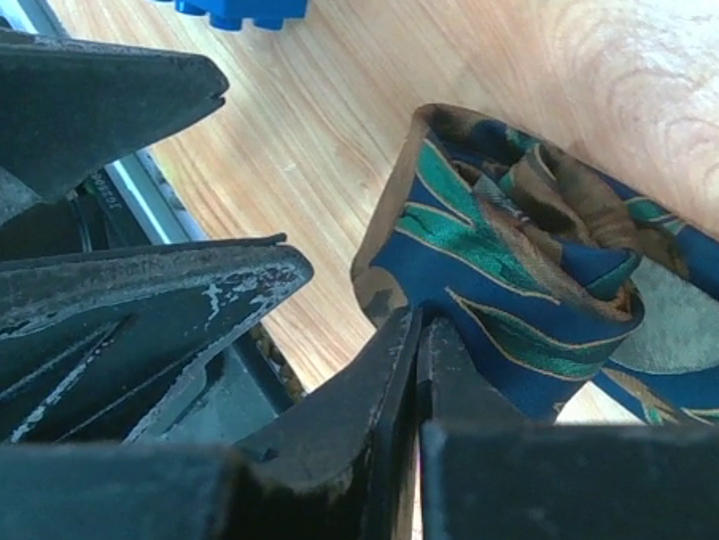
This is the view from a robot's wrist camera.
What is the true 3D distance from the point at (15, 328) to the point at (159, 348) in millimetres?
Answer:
31 mm
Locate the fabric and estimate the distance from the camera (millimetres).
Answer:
(530, 281), 133 mm
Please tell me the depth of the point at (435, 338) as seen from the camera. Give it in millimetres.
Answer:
122 mm
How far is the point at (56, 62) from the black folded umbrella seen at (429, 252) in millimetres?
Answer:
There isn't a black folded umbrella in this view.
